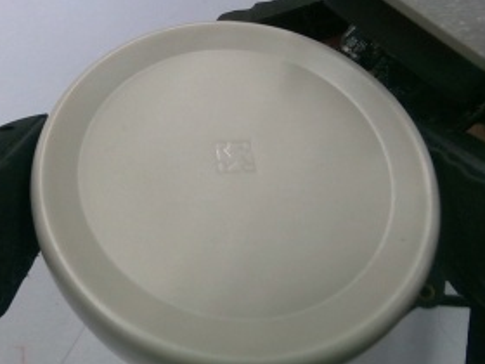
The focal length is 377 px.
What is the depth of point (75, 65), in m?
0.322
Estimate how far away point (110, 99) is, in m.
0.086
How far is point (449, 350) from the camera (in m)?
0.215
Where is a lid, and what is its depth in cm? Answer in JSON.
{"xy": [232, 170], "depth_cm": 8.0}
